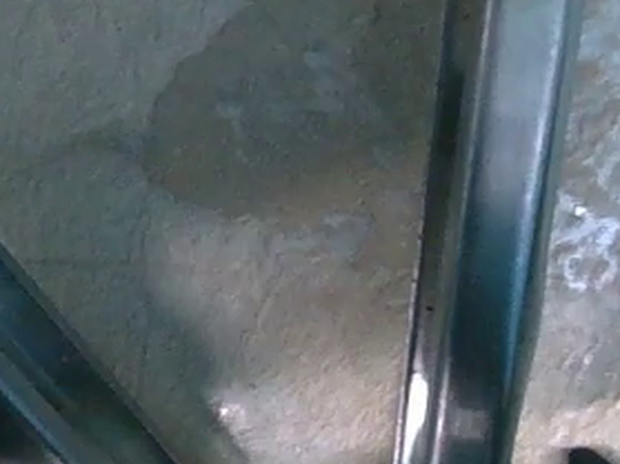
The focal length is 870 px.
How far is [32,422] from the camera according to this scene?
0.08 m

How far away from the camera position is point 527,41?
0.252 feet

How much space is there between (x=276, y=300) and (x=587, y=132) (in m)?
0.04

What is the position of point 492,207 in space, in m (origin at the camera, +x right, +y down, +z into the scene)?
(0.017, -0.002, 0.082)

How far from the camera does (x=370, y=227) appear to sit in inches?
3.89

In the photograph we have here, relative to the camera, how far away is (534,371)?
0.354 ft

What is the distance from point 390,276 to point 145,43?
0.04 metres

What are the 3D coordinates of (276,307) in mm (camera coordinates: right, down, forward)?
(-4, 9, 101)

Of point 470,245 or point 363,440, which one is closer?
point 470,245

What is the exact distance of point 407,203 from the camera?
98 millimetres

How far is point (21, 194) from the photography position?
0.09 meters

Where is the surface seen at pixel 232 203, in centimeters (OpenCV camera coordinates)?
(-0.9, -0.3, 9.6)

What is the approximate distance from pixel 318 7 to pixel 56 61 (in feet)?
0.09

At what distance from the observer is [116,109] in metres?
0.09

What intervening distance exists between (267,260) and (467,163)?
2.7 cm

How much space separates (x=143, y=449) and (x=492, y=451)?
40 mm

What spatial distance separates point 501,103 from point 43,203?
0.162 feet

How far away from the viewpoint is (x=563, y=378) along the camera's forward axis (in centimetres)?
10.8

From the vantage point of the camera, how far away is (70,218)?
0.311 ft
